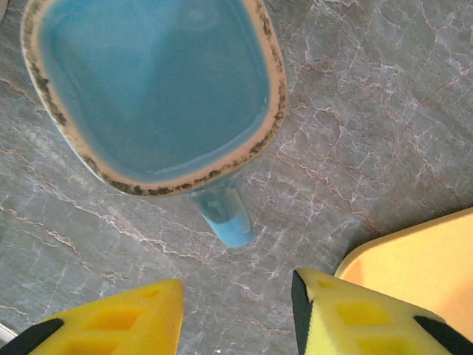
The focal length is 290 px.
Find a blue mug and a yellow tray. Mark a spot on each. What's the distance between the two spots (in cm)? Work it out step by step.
Blue mug: at (165, 92), depth ~ 6.2 cm
Yellow tray: at (419, 265), depth ~ 21.6 cm
Offset in the image plane ~ 17.6 cm
Depth offset = 21.6 - 6.2 = 15.4 cm
Total distance = sqrt(offset in the image plane**2 + depth offset**2) = sqrt(17.6**2 + 15.4**2) = 23.4 cm
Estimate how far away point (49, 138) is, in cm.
15.6
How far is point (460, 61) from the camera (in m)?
0.181
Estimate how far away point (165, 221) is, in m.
0.179
